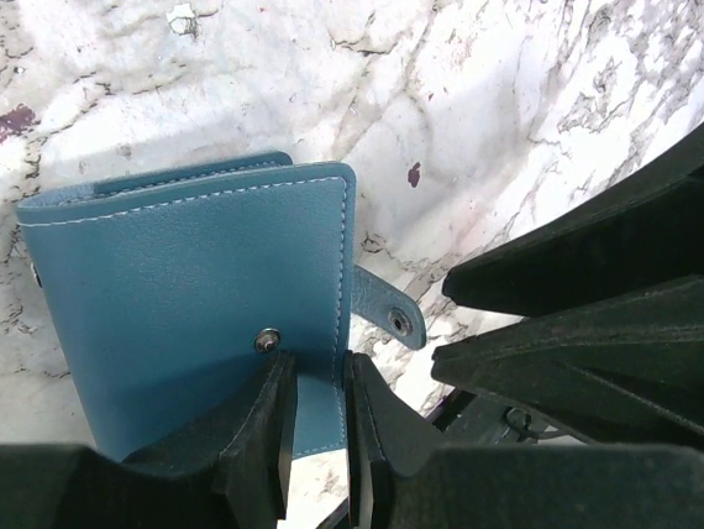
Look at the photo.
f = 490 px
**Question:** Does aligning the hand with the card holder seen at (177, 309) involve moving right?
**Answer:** no

